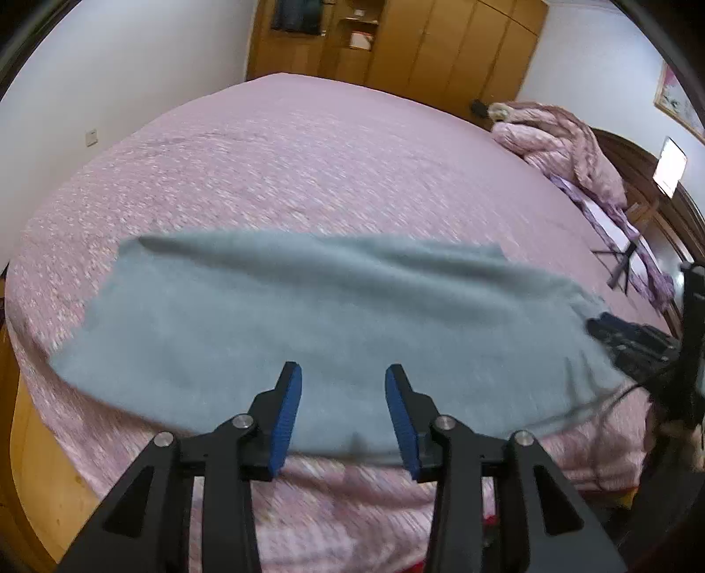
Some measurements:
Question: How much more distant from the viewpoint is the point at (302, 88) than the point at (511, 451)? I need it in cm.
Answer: 69.8 cm

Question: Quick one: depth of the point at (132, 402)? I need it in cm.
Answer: 11.6 cm

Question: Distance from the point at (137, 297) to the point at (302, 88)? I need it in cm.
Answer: 97.2 cm

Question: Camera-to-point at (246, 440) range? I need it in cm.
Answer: 7.0 cm

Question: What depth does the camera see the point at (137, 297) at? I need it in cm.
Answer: 15.2 cm

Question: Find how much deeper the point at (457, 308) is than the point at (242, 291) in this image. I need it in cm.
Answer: 3.6 cm

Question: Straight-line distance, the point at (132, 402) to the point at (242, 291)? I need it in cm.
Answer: 10.8 cm

